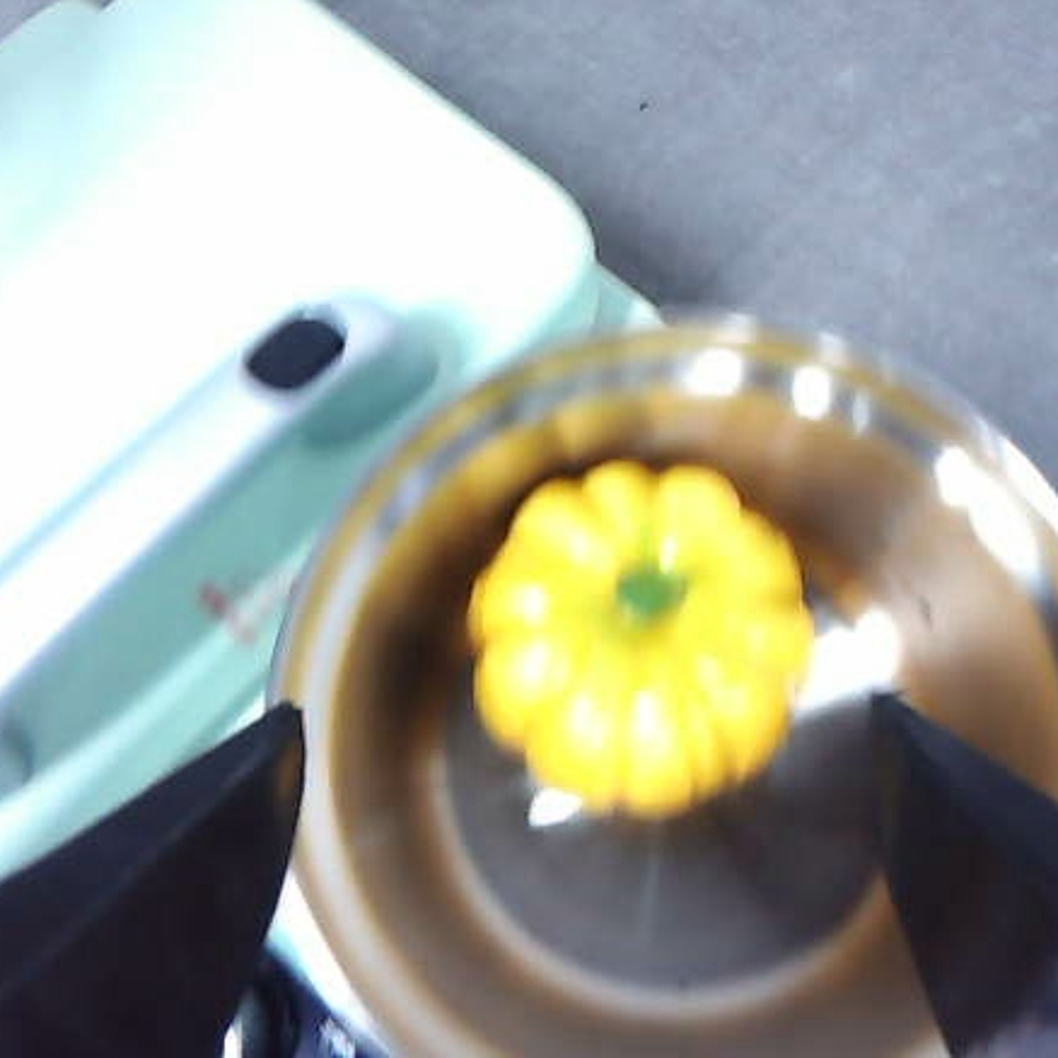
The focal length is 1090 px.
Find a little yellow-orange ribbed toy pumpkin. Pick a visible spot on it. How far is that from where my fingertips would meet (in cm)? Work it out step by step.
Where the fingertips would meet: pixel (590, 736), depth ≈ 12.3 cm
Little yellow-orange ribbed toy pumpkin: pixel (636, 636), depth ≈ 23.3 cm
Ahead = object depth - fingertip depth = 23.3 - 12.3 = 11.0 cm
Right of the fingertips ≈ 1.1 cm
Down from the fingertips ≈ 0.5 cm
Total distance = √(ahead² + right² + down²) = √(11.0² + 1.1² + 0.5²) = 11.1 cm
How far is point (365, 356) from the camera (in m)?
0.238
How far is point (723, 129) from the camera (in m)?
0.402
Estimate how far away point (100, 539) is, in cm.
22.1
